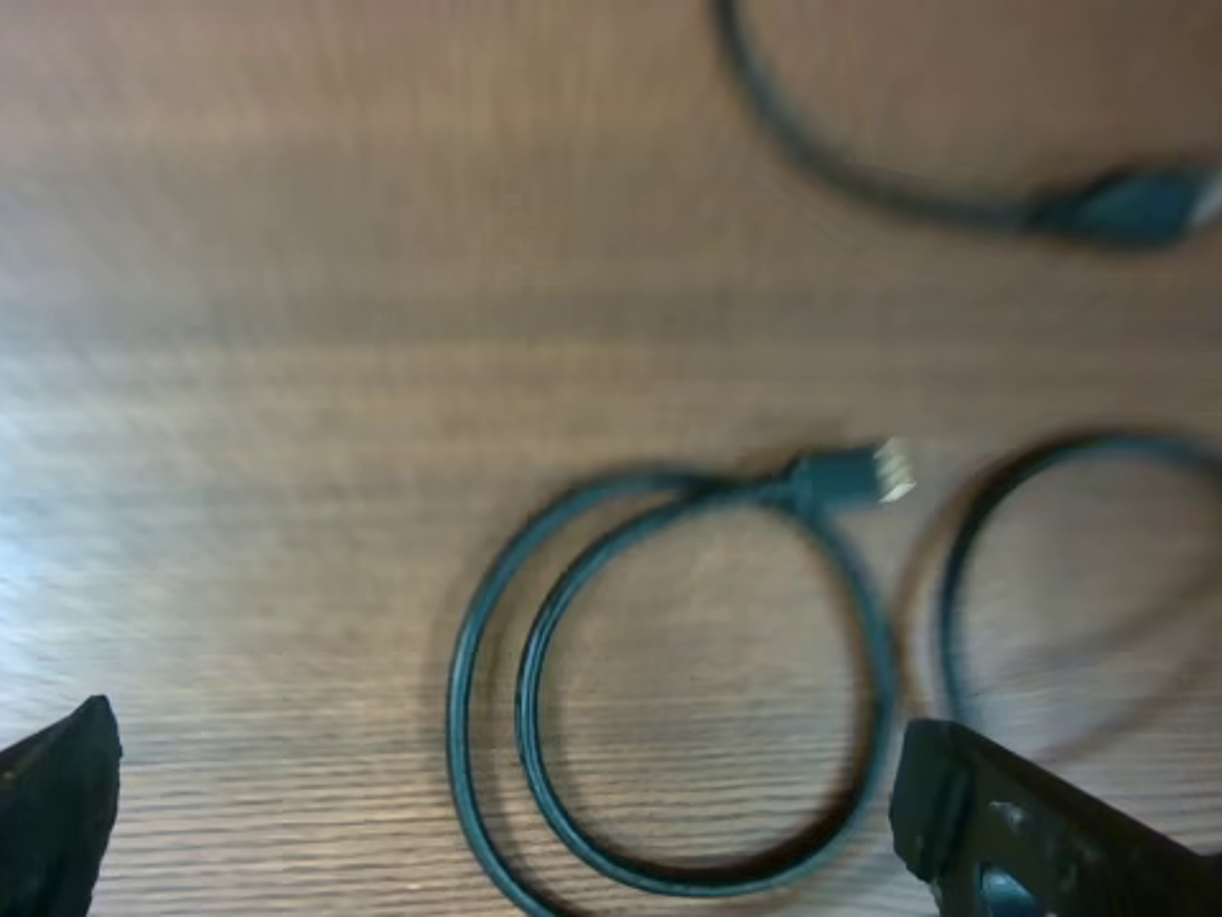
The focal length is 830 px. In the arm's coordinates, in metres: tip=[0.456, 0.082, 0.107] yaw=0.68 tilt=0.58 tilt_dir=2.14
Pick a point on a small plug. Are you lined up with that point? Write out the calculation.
Small plug: at (1141, 207)
Where the gripper would land: (488, 664)
Error right in the picture ≈ 0.182 m
Error up in the picture ≈ 0.125 m
Picture right, in the arm's axes = (cos(yaw), sin(yaw)) = (cos(0.68), sin(0.68)) = (0.778, 0.629)
Picture up, in the arm's axes = (-sin(yaw), cos(yaw)) = (-0.629, 0.778)
Move = error right · picture right + error up · picture up = 0.182 · (0.778, 0.629) + 0.125 · (-0.629, 0.778) = (0.063, 0.212) m
Goal = tip + move = (0.456, 0.082) + (0.063, 0.212) = (0.519, 0.294) m
Distance to move = √(0.063² + 0.212²) = 0.221 m
Lined up (within 0.02 m)? 0.221 ≥ 0.02, so no
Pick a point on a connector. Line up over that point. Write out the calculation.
Connector: at (859, 475)
Where the gripper would land: (488, 664)
Error right in the picture ≈ 0.095 m
Error up in the picture ≈ 0.048 m
Picture right, in the arm's axes = (cos(yaw), sin(yaw)) = (cos(0.68), sin(0.68)) = (0.778, 0.629)
Picture up, in the arm's axes = (-sin(yaw), cos(yaw)) = (-0.629, 0.778)
Move = error right · picture right + error up · picture up = 0.095 · (0.778, 0.629) + 0.048 · (-0.629, 0.778) = (0.044, 0.097) m
Goal = tip + move = (0.456, 0.082) + (0.044, 0.097) = (0.500, 0.179) m
Distance to move = √(0.044² + 0.097²) = 0.107 m
Lined up before moving (within 0.02 m)? 0.107 ≥ 0.02, so no
